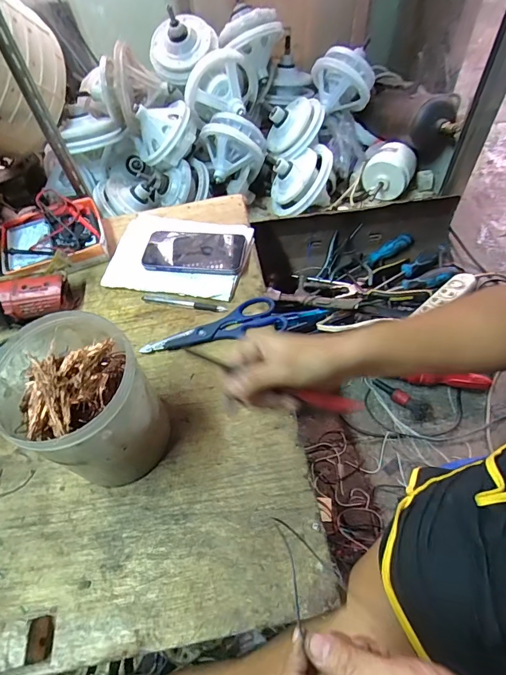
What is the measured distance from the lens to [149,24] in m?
0.963

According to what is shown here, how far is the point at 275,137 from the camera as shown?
0.920m

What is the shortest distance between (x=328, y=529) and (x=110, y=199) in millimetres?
760

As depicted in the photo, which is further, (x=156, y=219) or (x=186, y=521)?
(x=156, y=219)

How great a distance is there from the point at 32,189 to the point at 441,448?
3.375 ft

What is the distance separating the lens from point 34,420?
0.392m

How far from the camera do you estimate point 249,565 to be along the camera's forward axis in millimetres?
441

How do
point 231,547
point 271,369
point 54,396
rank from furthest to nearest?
point 231,547
point 54,396
point 271,369

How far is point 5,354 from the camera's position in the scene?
406mm

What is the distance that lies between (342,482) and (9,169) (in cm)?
95.7

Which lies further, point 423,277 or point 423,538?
point 423,277

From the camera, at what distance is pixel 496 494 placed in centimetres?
41.9

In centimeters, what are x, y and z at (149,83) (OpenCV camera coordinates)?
(-21.0, -51.6, 84.1)

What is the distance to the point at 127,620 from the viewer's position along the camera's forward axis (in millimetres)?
423

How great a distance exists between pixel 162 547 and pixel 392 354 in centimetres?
32.4

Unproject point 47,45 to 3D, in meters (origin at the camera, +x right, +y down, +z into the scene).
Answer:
(-0.365, -0.517, 0.734)

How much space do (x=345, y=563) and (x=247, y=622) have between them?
1.134 ft

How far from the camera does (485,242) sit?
107.1 centimetres

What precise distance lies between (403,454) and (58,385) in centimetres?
64.9

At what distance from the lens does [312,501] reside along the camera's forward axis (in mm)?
470

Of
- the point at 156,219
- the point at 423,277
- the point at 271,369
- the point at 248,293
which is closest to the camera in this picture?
the point at 271,369

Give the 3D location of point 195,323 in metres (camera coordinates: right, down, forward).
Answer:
(-0.086, -0.021, 0.619)

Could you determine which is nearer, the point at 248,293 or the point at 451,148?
the point at 248,293
